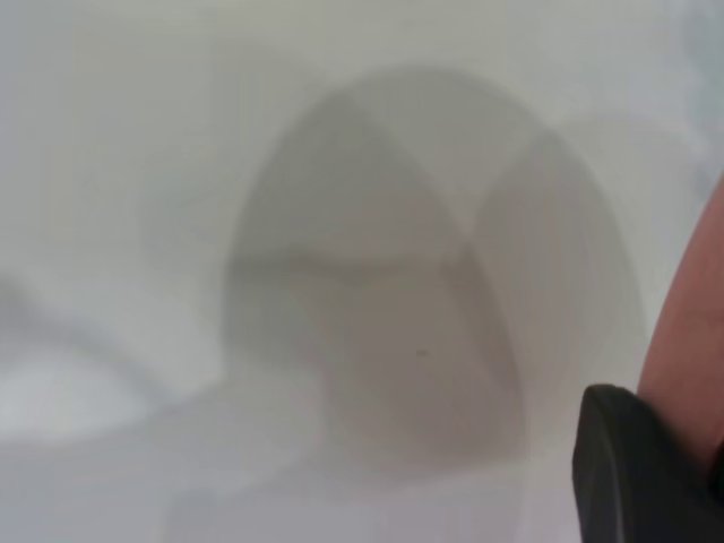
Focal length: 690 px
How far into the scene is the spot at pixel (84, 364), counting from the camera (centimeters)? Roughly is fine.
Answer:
16 cm.
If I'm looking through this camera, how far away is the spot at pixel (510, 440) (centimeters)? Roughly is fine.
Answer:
24 cm.
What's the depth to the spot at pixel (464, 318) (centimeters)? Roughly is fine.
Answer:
23 cm.
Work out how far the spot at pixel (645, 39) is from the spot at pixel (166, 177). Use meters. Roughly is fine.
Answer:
0.24 m.
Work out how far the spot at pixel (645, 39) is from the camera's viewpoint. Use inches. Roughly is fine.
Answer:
12 in.
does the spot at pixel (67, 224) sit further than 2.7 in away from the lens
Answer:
Yes.
